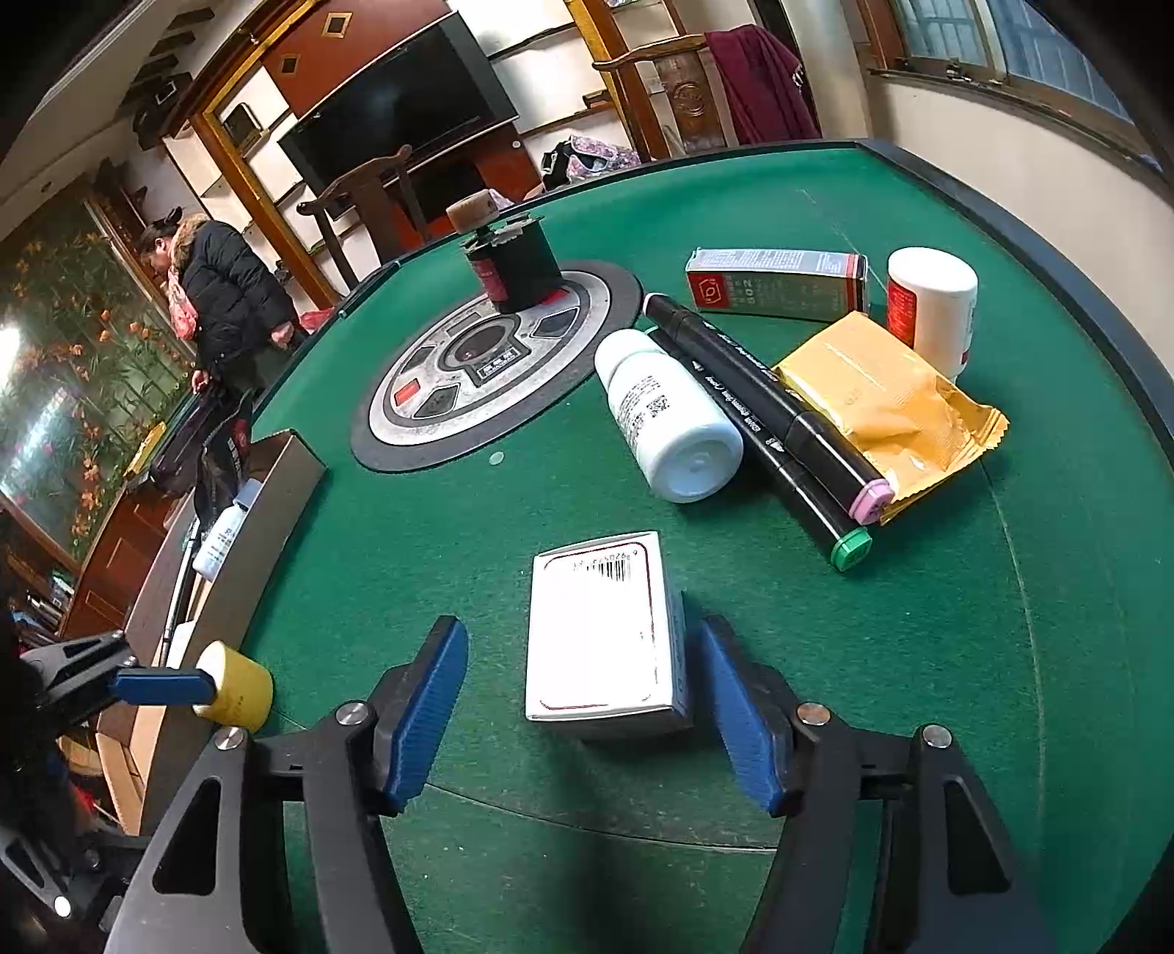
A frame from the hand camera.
Q: The white bottle located at 682,439 — how wide is it in reality? Use millimeters.
A: The white bottle located at 682,439: about 31 millimetres.
Q: What's the camera's distance to the packet located at 902,415? Use millimeters.
A: Roughly 114 millimetres from the viewpoint.
